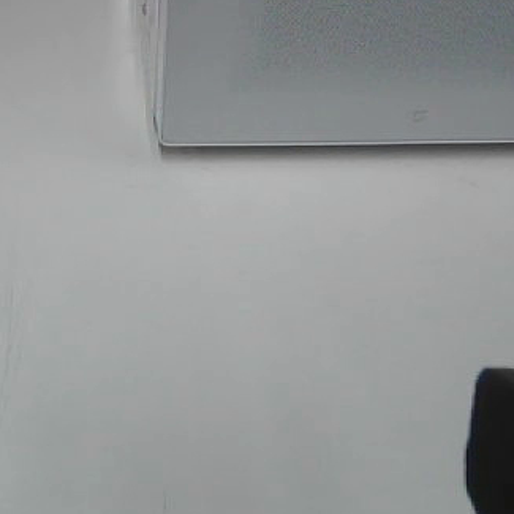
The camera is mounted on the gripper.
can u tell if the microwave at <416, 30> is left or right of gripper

right

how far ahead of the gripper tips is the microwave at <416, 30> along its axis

15.6 in

